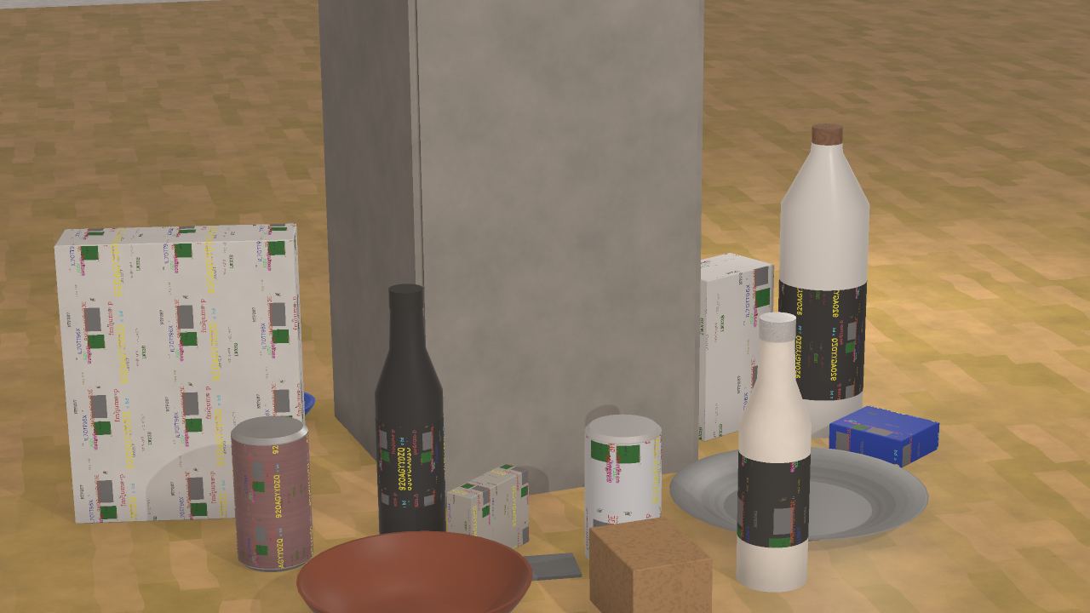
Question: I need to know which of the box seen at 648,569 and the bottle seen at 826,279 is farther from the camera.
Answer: bottle

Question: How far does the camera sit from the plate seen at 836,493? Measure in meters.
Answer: 1.94

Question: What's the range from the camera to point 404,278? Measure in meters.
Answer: 1.88

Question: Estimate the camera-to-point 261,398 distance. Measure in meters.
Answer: 1.87

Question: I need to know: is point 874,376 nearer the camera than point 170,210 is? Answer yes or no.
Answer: yes

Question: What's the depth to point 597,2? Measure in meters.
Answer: 1.85

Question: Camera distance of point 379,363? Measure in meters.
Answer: 1.99

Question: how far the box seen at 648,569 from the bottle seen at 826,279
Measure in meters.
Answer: 0.52

